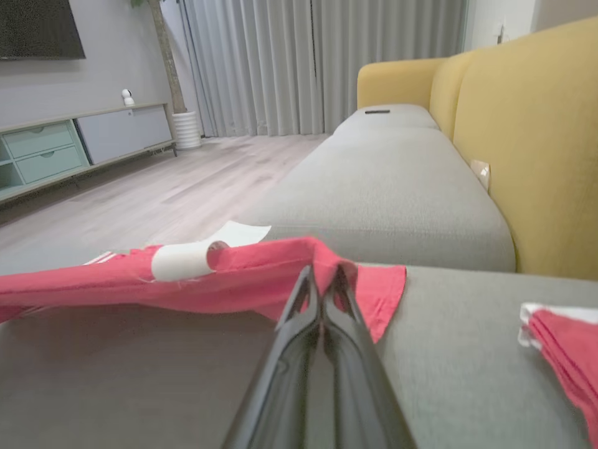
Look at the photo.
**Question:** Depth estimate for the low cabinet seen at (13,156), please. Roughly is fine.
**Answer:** The low cabinet seen at (13,156) sits about 1.8 meters away.

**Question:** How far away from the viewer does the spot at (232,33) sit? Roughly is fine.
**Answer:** Close to 3.6 meters.

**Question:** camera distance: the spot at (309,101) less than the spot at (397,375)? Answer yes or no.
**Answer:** no

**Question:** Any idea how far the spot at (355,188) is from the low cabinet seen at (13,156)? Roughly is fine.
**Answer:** I'd say 2.1 meters.

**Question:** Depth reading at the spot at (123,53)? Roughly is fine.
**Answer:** About 3.0 meters from the camera.

